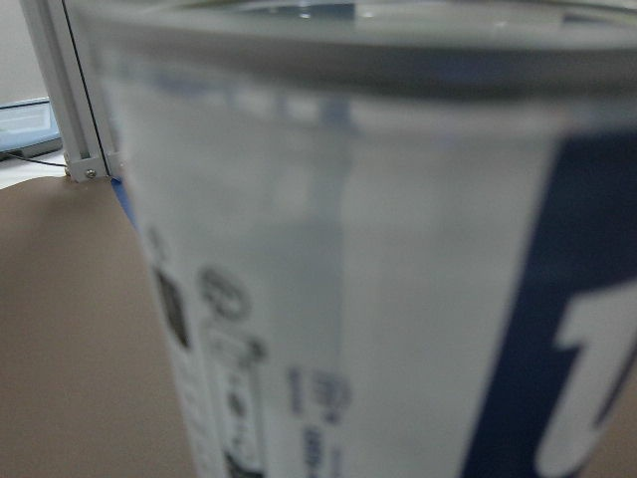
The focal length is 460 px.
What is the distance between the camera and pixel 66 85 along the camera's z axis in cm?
42.0

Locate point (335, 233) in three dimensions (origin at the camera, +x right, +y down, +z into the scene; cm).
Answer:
(0.6, -0.3, 17.1)

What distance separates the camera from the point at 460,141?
0.18 meters

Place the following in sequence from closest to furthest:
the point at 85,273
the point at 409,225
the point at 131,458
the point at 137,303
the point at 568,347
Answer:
the point at 409,225, the point at 568,347, the point at 131,458, the point at 137,303, the point at 85,273

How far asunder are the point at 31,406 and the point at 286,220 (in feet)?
0.64

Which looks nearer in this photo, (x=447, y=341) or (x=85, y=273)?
(x=447, y=341)

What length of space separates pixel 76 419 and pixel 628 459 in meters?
0.29

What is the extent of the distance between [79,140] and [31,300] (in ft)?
0.61

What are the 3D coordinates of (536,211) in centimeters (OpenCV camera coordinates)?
(8.6, -1.2, 18.2)

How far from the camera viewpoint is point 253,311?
0.19m

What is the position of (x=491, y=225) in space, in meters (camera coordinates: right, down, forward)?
(0.065, -0.006, 0.174)

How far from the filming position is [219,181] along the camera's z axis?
199 mm

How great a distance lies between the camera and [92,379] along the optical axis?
0.893 ft

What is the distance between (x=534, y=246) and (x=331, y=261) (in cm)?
8.1

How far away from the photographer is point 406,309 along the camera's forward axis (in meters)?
0.17

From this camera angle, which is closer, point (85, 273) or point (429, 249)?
point (429, 249)

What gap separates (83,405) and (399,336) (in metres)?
0.19

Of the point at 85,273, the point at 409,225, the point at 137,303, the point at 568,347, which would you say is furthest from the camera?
the point at 85,273

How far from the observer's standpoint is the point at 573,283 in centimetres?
18.5

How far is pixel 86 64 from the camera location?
420 millimetres

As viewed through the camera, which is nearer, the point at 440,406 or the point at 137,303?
the point at 440,406

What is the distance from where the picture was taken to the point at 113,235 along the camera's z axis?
396 millimetres

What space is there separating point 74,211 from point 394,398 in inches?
14.54
